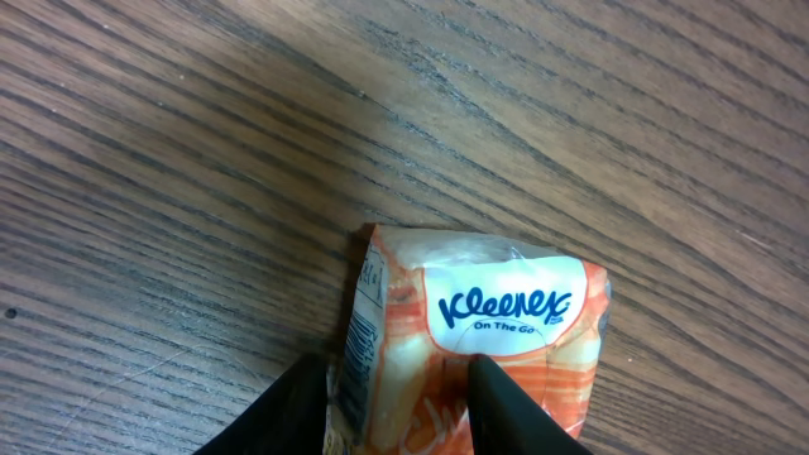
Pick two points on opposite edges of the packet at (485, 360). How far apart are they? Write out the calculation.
Actual size ~ 5.9 cm
Endpoints: (350, 331), (592, 383)
Size in pixels = sqrt((592 - 350)**2 + (383 - 331)**2) = 248 px
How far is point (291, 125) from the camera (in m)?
0.09
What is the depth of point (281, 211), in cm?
9.6
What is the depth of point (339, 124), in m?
0.10
